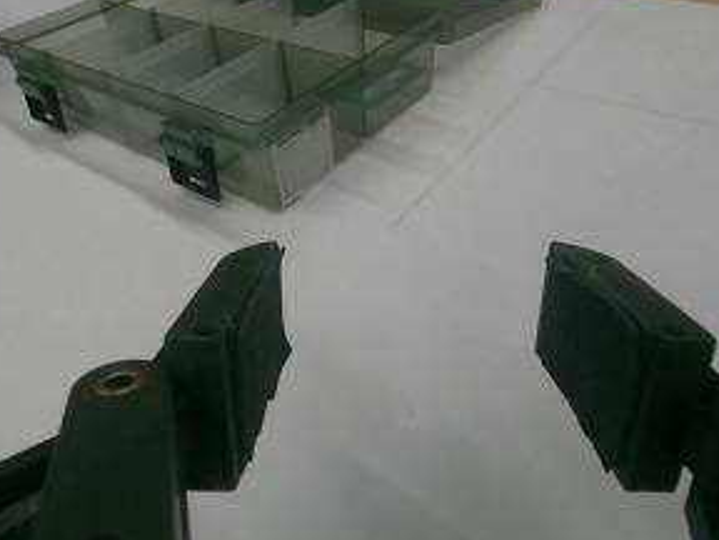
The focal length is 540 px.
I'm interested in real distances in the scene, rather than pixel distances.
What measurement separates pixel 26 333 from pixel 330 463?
120mm

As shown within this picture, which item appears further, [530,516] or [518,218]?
[518,218]

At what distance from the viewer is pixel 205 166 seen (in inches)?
8.47

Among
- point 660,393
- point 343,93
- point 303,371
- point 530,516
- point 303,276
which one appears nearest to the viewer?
point 660,393

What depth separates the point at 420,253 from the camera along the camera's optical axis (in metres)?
0.203

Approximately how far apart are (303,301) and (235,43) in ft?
0.488

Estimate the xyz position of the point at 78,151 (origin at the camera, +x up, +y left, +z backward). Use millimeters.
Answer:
(60, 141, -273)

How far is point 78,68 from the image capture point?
9.63 inches

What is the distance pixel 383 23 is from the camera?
28.5 centimetres

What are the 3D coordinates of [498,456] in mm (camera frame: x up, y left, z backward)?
(-50, -37, -146)

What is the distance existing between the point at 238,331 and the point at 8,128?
0.966 ft

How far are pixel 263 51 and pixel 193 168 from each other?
6.5 cm

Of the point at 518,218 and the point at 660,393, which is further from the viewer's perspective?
the point at 518,218

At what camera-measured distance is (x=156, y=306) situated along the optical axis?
0.194m

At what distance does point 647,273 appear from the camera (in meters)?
0.188

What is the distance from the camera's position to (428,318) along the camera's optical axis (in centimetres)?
18.1

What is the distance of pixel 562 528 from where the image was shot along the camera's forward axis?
0.131m

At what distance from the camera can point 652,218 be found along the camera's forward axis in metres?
0.207

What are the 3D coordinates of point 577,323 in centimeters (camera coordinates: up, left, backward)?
(-0.9, -3.6, -8.8)

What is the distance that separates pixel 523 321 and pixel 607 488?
57mm

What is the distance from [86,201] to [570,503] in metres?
0.223

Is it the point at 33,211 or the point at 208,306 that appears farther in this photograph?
the point at 33,211

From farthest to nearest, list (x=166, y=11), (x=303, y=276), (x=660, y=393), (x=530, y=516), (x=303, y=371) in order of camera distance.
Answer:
(x=166, y=11), (x=303, y=276), (x=303, y=371), (x=530, y=516), (x=660, y=393)
